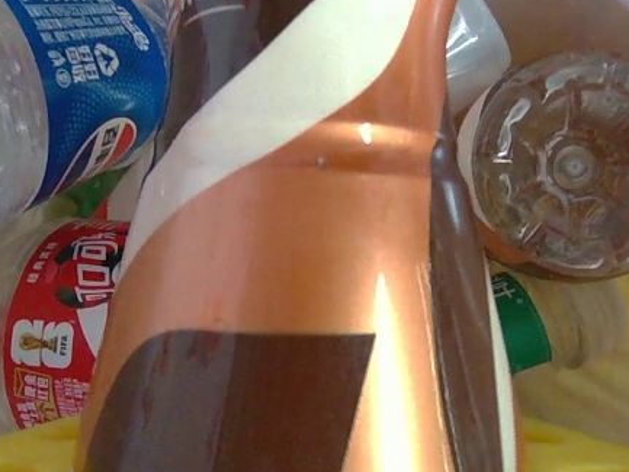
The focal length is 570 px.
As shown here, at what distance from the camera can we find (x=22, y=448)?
0.072 meters

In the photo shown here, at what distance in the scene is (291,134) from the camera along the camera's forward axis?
0.194 feet

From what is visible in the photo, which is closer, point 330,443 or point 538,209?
point 330,443

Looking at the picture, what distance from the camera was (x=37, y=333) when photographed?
0.123 m

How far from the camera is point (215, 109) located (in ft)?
0.200

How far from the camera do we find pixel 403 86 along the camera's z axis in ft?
0.207

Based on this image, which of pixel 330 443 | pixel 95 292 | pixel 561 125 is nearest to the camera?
pixel 330 443

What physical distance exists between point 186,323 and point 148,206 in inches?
0.59

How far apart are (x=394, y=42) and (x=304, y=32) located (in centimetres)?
1.0

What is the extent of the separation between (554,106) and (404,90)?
0.311ft

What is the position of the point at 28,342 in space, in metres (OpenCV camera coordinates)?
(-0.063, 0.023, 0.124)

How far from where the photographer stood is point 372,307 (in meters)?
0.056

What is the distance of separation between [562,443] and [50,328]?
102 millimetres

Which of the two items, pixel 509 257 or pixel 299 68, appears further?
pixel 509 257

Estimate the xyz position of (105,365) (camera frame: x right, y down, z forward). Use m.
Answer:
(-0.023, 0.014, 0.061)

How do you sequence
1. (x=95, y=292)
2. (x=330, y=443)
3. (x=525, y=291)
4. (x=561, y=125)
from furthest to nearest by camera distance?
(x=525, y=291) → (x=561, y=125) → (x=95, y=292) → (x=330, y=443)

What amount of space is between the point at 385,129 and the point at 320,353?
2.4 cm

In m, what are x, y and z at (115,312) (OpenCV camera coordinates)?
(-0.022, 0.009, 0.063)

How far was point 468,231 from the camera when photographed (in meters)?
0.063

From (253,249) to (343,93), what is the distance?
19 millimetres

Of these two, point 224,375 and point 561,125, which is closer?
point 224,375

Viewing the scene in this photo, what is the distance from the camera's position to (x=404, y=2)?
6.4 centimetres

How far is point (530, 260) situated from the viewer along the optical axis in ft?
0.478
